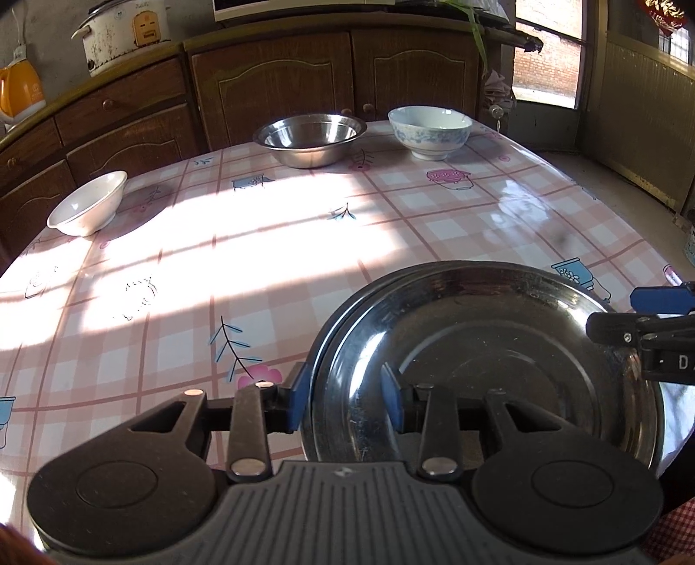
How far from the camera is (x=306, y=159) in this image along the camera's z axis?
420mm

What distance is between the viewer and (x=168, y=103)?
58.6 cm

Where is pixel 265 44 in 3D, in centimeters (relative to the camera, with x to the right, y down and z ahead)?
(-18.3, -57.3, 55.6)

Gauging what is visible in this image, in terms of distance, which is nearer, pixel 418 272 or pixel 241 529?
pixel 241 529

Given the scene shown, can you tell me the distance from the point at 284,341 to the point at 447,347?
0.381ft

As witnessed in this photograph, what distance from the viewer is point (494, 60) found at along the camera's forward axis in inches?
40.15

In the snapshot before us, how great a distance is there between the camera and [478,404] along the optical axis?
92mm

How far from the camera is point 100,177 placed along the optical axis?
41.0 centimetres

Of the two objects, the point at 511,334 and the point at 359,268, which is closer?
the point at 511,334

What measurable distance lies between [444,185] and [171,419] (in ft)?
1.341

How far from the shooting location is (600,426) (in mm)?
137

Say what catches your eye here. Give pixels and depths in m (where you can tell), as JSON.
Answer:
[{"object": "small white bowl", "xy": [88, 201]}, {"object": "blue-patterned china bowl", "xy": [429, 130], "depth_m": 0.391}, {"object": "steel bowl", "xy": [311, 137], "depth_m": 0.485}]

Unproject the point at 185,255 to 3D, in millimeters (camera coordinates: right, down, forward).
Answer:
(-173, -45, 319)

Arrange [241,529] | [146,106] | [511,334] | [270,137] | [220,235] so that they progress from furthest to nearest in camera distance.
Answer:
[146,106], [270,137], [220,235], [511,334], [241,529]

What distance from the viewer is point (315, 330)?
240 mm

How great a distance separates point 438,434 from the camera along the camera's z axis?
0.241 ft

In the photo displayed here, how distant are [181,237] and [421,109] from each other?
1.404 ft

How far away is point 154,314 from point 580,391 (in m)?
0.345
